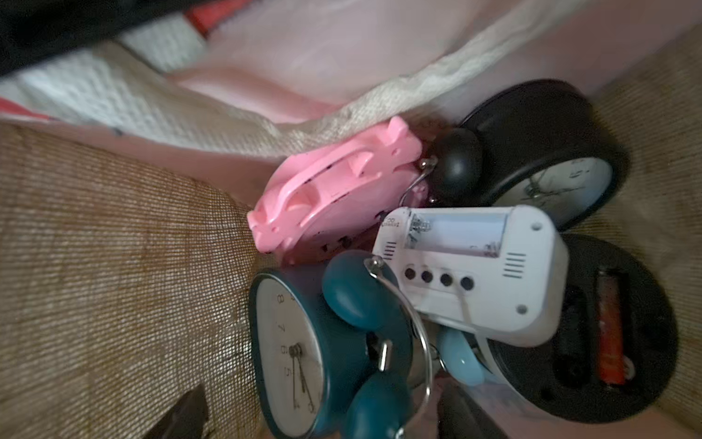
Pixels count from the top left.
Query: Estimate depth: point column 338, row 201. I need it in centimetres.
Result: Looks like 16.8cm.
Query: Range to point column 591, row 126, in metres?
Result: 0.173m or so.
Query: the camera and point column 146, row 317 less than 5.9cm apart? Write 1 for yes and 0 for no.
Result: 0
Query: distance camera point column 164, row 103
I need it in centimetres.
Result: Around 6.8cm.
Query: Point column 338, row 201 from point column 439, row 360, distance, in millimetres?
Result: My estimate is 113mm.
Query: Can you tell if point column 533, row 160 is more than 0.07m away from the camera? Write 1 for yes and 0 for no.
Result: 1
